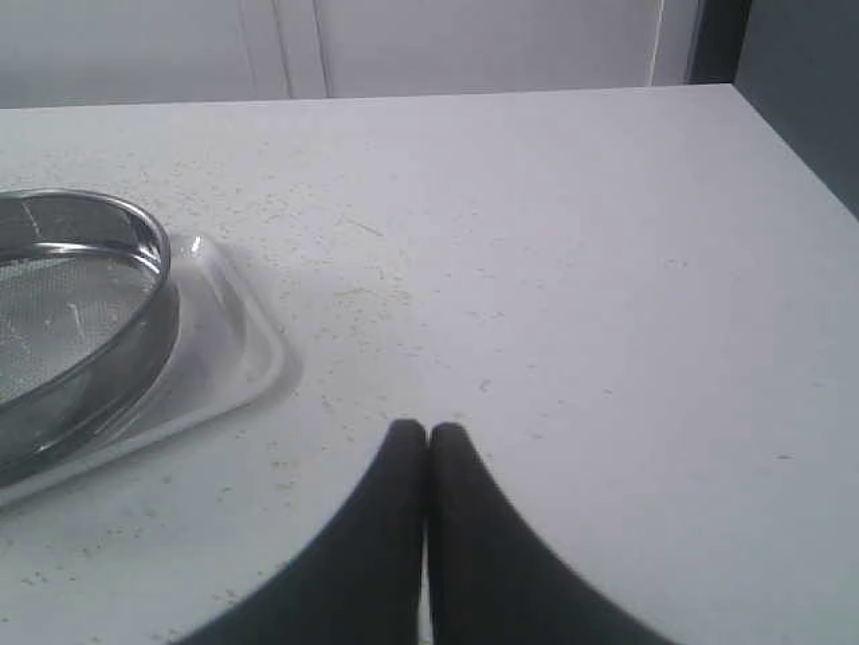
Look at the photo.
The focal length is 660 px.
[INFO] estimated depth of the sieve at [87, 292]: 0.422 meters
[INFO] the tray at [228, 356] sideways distance from gripper: left 0.110 meters
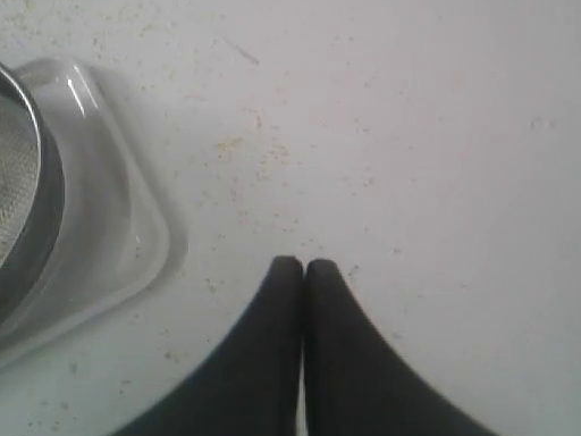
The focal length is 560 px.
[INFO] estimated depth of the sieve at [5, 176]: 0.352 meters
[INFO] the sieve at [5, 176] sideways distance from gripper: left 0.185 meters
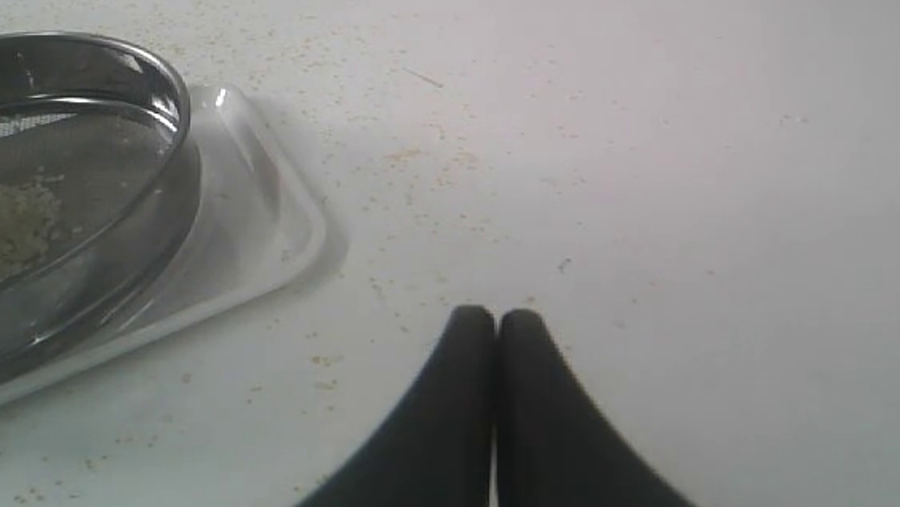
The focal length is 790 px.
[INFO] estimated depth of the tray at [259, 234]: 0.377 meters
[INFO] the tray at [259, 234] sideways distance from gripper: left 0.110 meters
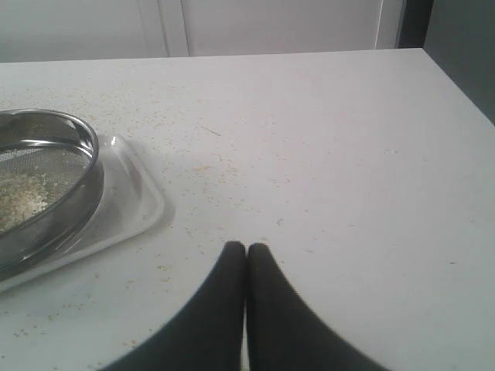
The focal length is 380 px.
[INFO] estimated depth of the sieve at [50, 166]: 0.422 meters
[INFO] the sieve at [50, 166] sideways distance from gripper: left 0.211 meters
